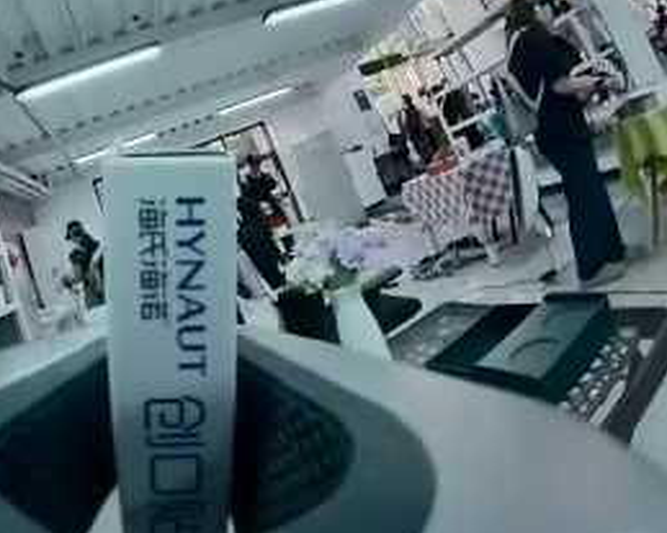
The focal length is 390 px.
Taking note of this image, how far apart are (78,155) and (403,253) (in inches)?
159.43

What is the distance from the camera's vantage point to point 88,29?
84.90 inches

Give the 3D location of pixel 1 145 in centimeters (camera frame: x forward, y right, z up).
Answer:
(325.0, -378.5, 120.1)

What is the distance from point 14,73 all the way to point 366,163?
550.9cm

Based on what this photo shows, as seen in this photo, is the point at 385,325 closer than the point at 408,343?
No

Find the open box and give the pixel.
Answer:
(549, 348)

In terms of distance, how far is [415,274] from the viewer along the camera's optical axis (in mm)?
3631

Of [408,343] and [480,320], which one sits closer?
[480,320]

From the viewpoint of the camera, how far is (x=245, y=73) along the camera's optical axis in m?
4.53

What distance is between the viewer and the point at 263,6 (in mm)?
3005

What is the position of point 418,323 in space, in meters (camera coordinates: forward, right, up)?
(1.162, 0.231, -0.155)

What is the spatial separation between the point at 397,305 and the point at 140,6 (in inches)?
105.97

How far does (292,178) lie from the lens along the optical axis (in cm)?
607.6

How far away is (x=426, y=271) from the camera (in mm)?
3530

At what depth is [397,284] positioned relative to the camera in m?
3.71

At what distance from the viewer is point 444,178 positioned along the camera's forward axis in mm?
3124

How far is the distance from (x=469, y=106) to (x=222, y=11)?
3.14 metres
